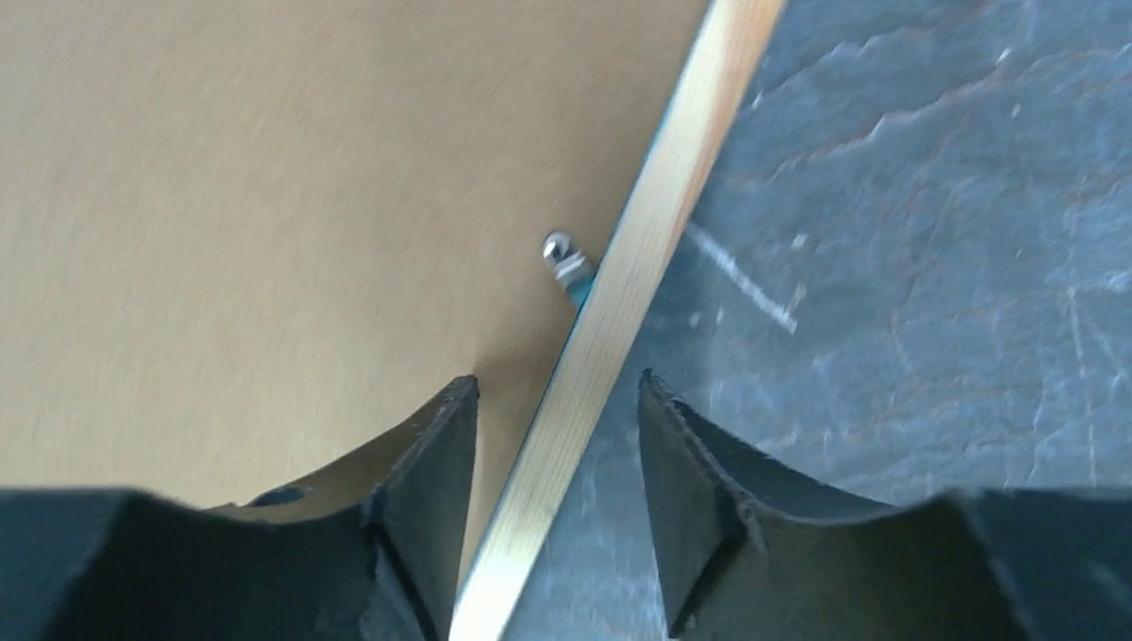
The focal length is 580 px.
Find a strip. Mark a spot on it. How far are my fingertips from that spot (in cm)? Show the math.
Where the fingertips would meet: at (556, 387), depth ≈ 15.0 cm
Strip: at (737, 27), depth ≈ 14.8 cm
Ahead = object depth - fingertip depth = 14.8 - 15.0 = -0.2 cm
Right of the fingertips ≈ 4.7 cm
Down from the fingertips ≈ -9.3 cm
Total distance = sqrt(ahead^2 + right^2 + down^2) = sqrt((-0.2)^2 + 4.7^2 + (-9.3)^2) = 10.4 cm
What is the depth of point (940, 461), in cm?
16.4
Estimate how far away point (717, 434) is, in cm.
10.1
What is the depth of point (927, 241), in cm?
15.5
